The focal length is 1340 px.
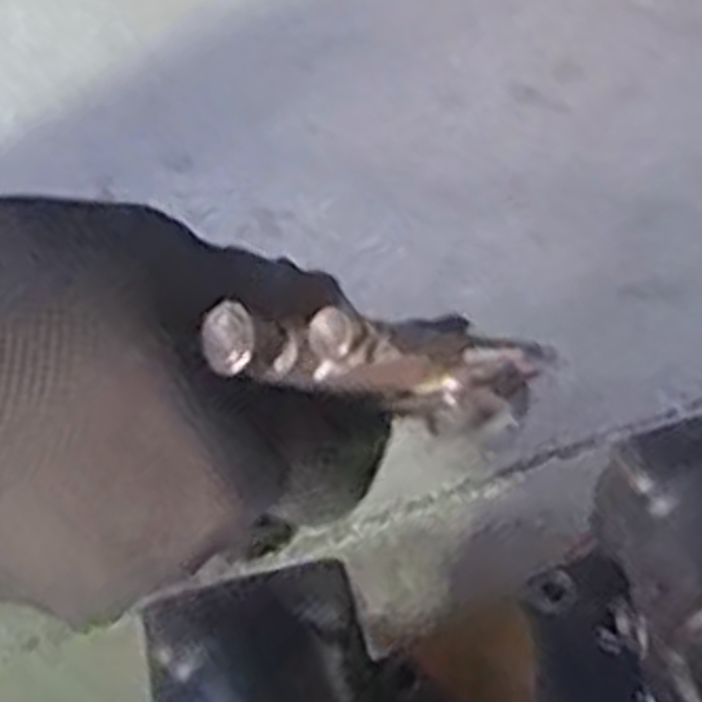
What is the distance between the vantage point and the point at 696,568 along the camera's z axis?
0.500 metres

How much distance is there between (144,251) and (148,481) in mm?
52

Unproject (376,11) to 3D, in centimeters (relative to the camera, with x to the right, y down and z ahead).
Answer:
(2.0, -26.8, 103.7)

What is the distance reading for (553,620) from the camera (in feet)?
1.913

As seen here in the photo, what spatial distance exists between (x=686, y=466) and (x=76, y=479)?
0.954 feet

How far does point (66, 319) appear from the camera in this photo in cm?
29.3

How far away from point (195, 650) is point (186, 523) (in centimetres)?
18.8

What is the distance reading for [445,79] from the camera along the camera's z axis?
3.224 ft

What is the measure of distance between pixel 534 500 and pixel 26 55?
53.3 centimetres

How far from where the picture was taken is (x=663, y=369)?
803mm

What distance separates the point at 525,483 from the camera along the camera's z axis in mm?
756

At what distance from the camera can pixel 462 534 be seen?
29.09 inches

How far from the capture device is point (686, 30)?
100.5 centimetres

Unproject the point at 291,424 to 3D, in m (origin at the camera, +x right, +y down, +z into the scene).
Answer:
(-0.014, 0.017, 0.316)

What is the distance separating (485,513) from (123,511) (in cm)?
46.8

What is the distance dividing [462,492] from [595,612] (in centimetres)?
18.2

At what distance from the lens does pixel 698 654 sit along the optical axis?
49.8cm

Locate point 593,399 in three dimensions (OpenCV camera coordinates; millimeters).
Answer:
(142, 28, 790)
